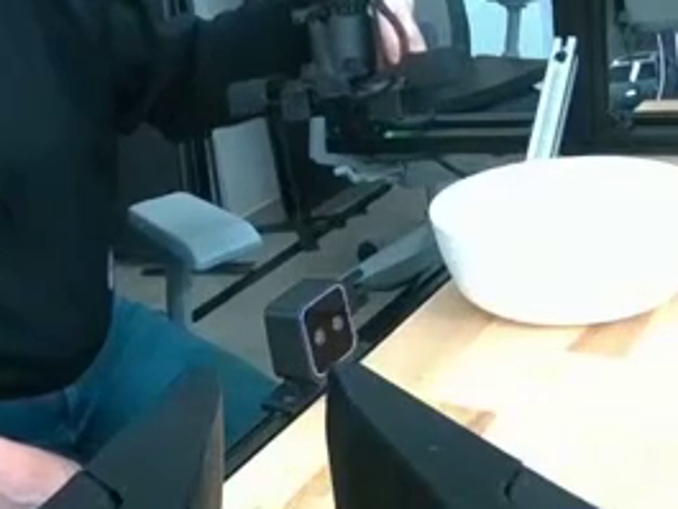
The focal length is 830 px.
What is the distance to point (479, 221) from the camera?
57.9cm

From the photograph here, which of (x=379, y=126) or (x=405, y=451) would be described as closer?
(x=405, y=451)

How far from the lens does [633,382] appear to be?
452 mm

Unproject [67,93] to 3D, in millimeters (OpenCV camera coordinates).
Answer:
(-222, -132, 655)

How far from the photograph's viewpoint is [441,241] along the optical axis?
1.730 ft

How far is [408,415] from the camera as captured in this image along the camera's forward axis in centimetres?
8.9

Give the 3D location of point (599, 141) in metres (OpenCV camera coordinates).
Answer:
(0.236, -0.104, 0.817)

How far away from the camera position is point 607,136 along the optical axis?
0.816 meters

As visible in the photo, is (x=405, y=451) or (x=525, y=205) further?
(x=525, y=205)

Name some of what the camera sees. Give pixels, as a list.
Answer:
- white bowl [569, 239]

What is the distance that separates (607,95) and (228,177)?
234.9 centimetres

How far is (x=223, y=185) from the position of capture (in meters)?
3.052

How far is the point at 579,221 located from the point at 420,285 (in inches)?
4.58

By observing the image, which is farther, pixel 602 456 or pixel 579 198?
pixel 579 198

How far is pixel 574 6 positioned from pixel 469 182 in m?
0.281

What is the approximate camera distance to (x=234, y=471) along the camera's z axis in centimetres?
42.0

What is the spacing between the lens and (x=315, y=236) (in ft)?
9.891

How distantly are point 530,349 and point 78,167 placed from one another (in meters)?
0.389
